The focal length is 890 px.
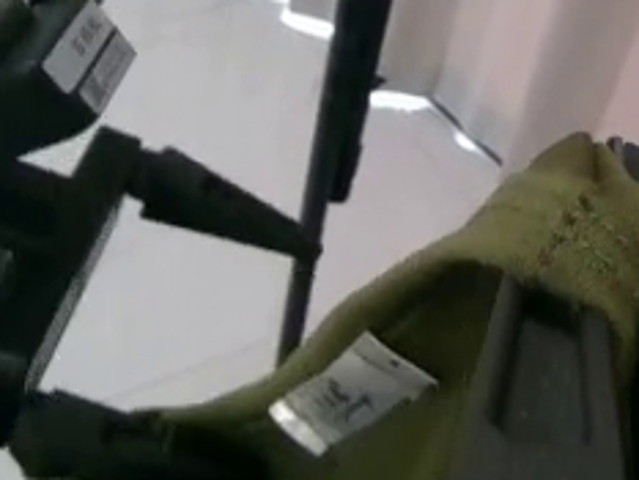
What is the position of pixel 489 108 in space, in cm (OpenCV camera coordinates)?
(32.9, -25.6, 171.1)

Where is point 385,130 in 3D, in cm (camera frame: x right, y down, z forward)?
(13.2, -21.6, 177.7)

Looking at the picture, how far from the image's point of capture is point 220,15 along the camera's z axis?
2022 mm

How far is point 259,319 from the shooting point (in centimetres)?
136.9

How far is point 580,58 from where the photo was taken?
142.6cm

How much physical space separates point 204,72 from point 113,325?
0.691 meters

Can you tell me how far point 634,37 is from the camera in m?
1.367

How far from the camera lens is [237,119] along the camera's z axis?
68.67 inches

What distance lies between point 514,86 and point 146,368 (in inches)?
32.32

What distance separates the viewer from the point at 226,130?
171.7 cm

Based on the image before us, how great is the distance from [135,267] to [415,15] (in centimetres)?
74.3

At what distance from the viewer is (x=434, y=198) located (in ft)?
5.349

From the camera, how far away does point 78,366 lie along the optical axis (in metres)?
1.264

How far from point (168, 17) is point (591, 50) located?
0.959 m

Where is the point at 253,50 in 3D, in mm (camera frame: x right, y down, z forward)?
(-131, -395, 1924)

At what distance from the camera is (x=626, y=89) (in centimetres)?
140.5
